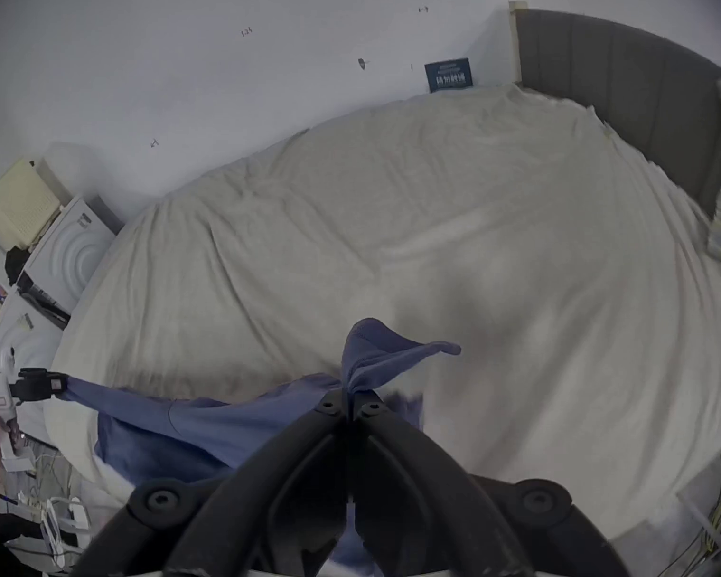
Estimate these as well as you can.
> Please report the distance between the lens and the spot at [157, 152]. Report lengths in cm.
92 cm
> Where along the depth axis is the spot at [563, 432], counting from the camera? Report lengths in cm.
20 cm
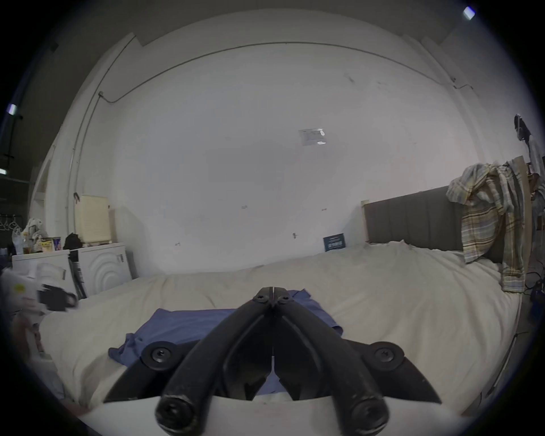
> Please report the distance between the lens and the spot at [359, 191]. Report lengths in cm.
124 cm
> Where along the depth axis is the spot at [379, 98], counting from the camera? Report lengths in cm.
129 cm
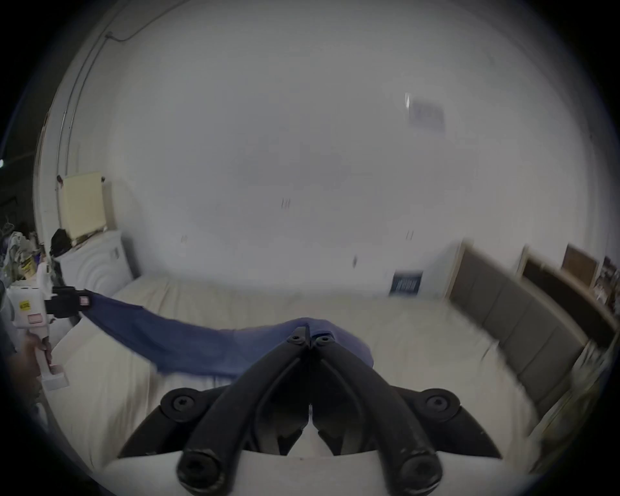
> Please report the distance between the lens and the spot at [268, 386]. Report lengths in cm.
6 cm
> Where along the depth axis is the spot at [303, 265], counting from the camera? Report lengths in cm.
93 cm
